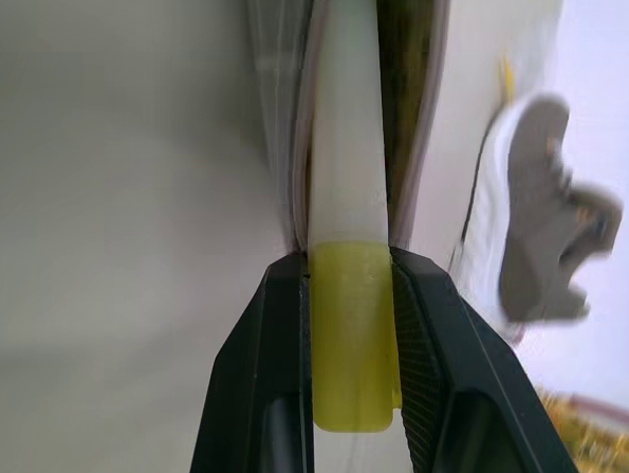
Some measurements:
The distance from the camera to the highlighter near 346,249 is 8.8 cm.
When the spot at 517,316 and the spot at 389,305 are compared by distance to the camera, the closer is the spot at 389,305.
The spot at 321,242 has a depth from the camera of 9.0 cm.
